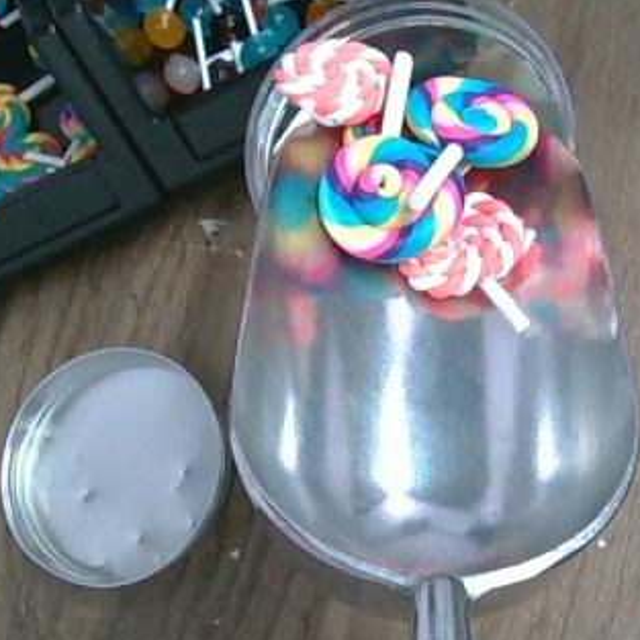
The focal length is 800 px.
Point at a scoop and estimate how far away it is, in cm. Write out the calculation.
Location: (438, 452)
Endpoints: (266, 515), (603, 527)
Size in the image = √((603 − 266)² + (527 − 515)²) = 337 px
Physical size ≈ 4.2 cm
Distance = focal length × physical size / size in the image = 800 × 4.2 / 337 = 10.0 cm
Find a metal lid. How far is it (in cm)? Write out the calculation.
Location: (115, 467)
Endpoints: (43, 565), (183, 368)
Size in the image = √((183 − 43)² + (565 − 368)²) = 242 px
Physical size ≈ 8.8 cm
Distance = focal length × physical size / size in the image = 800 × 8.8 / 242 = 29.1 cm
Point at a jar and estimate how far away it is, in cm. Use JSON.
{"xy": [452, 31], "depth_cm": 19.0}
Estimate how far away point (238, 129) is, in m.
0.274
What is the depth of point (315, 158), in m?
0.136
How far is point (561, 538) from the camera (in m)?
0.100
